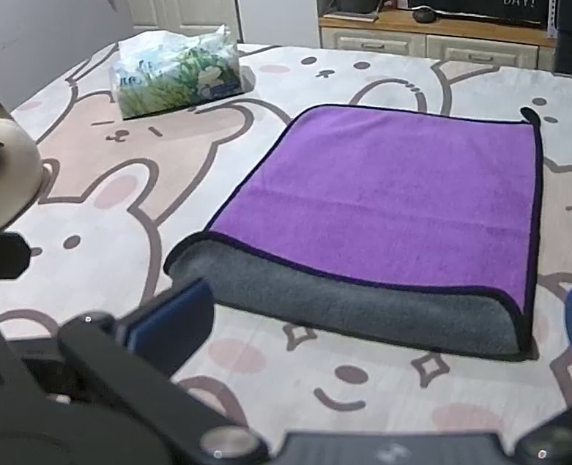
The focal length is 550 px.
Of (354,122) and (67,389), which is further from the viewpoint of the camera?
(354,122)

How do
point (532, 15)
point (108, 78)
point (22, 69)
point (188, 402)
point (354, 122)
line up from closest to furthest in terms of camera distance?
point (188, 402) < point (354, 122) < point (108, 78) < point (22, 69) < point (532, 15)

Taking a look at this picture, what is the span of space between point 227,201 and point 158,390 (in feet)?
1.589

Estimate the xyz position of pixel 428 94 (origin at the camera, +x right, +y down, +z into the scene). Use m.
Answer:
(0.185, -0.181, 0.682)

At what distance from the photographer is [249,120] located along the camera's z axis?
691mm

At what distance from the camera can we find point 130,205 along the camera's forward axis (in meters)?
0.584

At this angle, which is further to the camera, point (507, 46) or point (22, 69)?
point (507, 46)

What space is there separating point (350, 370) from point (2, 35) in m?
1.122

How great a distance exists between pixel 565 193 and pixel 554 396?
9.44 inches

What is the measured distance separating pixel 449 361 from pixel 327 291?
0.357ft

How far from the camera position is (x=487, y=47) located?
2088 mm

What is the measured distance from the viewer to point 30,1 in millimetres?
1113

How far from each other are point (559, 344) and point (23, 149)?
594mm

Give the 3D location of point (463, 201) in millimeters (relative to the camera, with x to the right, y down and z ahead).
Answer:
(170, -28, 505)

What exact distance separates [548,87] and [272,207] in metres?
0.418

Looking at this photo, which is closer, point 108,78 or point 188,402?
point 188,402

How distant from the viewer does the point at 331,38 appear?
242.4cm

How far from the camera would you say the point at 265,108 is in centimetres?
70.9

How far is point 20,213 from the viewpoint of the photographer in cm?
60.0

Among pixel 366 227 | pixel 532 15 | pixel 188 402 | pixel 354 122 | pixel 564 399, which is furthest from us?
pixel 532 15

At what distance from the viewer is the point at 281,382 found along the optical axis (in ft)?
1.284

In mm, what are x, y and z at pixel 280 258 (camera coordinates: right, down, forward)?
(-5, 22, 470)

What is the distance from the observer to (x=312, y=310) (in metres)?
0.420
